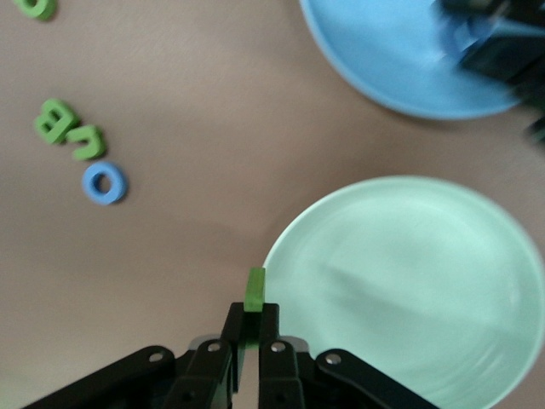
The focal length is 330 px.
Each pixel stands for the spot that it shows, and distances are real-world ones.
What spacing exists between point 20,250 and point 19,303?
0.053 metres

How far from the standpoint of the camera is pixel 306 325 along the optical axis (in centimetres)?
26.2

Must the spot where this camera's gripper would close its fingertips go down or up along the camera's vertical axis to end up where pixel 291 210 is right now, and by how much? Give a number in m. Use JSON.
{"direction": "up", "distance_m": 0.061}

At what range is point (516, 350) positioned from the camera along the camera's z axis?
23.2 centimetres

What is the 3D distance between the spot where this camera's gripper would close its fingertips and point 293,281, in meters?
0.094

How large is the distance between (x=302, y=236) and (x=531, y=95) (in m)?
0.162

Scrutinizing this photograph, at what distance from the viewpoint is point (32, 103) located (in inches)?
10.27

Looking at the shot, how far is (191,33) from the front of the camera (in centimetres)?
23.5

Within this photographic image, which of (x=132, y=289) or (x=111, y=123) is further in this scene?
(x=132, y=289)

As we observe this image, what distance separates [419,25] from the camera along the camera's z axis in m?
0.211

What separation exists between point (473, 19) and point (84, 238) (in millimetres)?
319

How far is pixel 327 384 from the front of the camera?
0.105 m

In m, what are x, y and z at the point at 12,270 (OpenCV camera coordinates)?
(-0.237, 0.056, 0.295)

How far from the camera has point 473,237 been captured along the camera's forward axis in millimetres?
231

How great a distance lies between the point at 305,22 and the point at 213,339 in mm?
208

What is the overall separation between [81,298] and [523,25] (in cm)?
36.5

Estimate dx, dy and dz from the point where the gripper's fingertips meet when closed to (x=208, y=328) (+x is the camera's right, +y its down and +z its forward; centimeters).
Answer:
(-4.7, 4.1, 11.8)

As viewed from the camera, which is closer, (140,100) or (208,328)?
(140,100)

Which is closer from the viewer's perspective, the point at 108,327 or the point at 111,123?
the point at 111,123

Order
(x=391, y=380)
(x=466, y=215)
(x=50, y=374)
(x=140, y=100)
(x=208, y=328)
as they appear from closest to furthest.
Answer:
(x=391, y=380), (x=466, y=215), (x=140, y=100), (x=208, y=328), (x=50, y=374)

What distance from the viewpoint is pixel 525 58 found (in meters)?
0.173

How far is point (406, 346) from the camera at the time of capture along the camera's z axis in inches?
10.21

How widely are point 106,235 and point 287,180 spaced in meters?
0.160

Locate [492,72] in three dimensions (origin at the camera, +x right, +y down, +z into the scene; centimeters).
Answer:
(12.8, -8.0, 19.2)

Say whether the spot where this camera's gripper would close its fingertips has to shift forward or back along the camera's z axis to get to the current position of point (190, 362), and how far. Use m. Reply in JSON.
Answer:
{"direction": "back", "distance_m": 0.049}

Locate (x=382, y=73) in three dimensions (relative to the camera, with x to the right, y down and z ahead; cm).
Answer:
(7.1, -8.9, 21.6)

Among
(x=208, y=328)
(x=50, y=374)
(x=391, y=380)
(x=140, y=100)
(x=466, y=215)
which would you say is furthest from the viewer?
(x=50, y=374)
